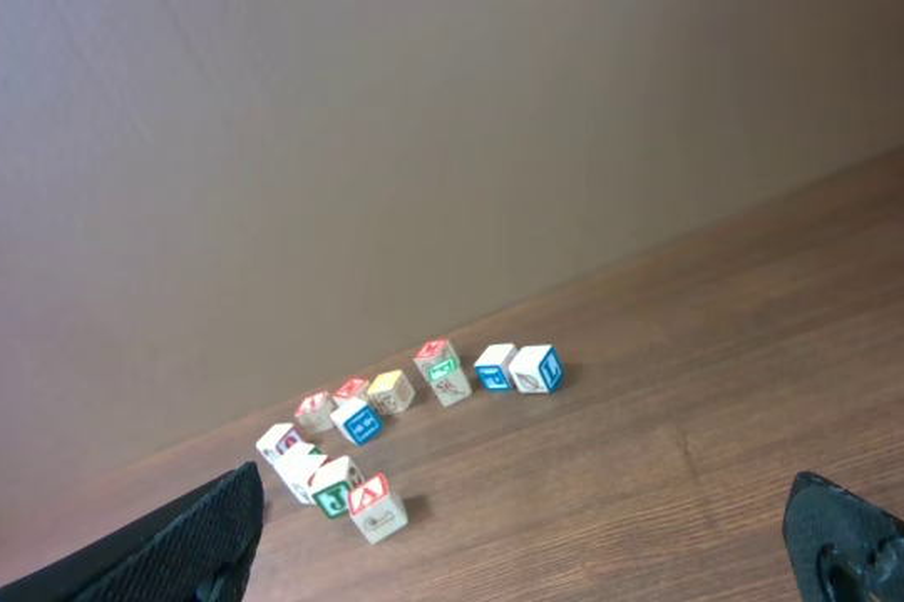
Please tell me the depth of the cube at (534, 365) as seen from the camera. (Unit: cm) 44.4 cm
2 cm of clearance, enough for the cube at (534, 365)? Nope
